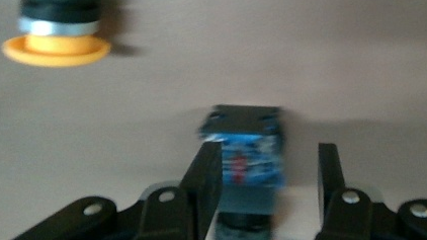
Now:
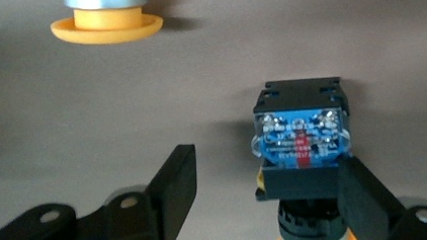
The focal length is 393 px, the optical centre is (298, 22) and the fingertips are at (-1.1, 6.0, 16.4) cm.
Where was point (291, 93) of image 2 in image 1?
[235, 118]
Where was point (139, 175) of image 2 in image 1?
[73, 181]
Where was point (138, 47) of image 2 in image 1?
[83, 69]
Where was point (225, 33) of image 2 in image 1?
[166, 61]
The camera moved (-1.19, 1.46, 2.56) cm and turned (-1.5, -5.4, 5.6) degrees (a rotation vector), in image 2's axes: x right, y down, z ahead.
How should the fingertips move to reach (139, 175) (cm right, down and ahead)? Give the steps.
In image 1: (73, 181)
Lens distortion: small
Without the rotation = (73, 181) rotated by (1.5, 5.4, -5.6) degrees = (137, 181)
Parallax in y = 181 - 175 = 6 px, too small to triangulate
Estimated depth: about 19.1 cm
Right of the camera = (x - centre x) * depth / focal length = (139 - 298) * 19.1 / 393 = -7.7 cm
Down from the camera = (y - centre y) * depth / focal length = (175 - 22) * 19.1 / 393 = 7.4 cm
Offset = (right, down, depth) - fingertips = (-7.7, 7.4, 19.1) - (-1.1, 6.0, 16.4) = (-6.6, 1.4, 2.7) cm
Would the fingertips close on that exact spot? no
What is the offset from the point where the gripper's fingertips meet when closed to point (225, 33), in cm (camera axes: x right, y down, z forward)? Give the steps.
In image 1: (166, 61)
Lens distortion: small
Without the rotation = (166, 61) rotated by (1.5, 5.4, -5.6) degrees = (210, 60)
Parallax in y = 60 - 33 = 27 px
Pixels from centre = 60 - 22 = 38 px
Depth = (focal length * move down - pixels from centre * move ahead) / parallax = (393 * 1.46 - 38 * 2.56) / 27 = (573.78 - 97.28) / 27 = 476.5 / 27 = 17.6 cm
Right of the camera = (x - centre x) * depth / focal length = (225 - 298) * 17.6 / 393 = -3.3 cm
Down from the camera = (y - centre y) * depth / focal length = (33 - 22) * 17.6 / 393 = 0.5 cm
Offset = (right, down, depth) - fingertips = (-3.3, 0.5, 17.6) - (-1.1, 6.0, 16.4) = (-2.2, -5.5, 1.2) cm
Would the fingertips close on that exact spot? no
